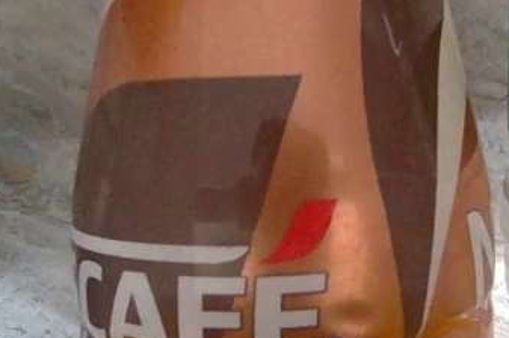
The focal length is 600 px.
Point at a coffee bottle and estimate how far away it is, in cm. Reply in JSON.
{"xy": [277, 231], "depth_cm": 6.0}
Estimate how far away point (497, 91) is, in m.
0.11
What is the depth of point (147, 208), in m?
0.06
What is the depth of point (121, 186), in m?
0.06
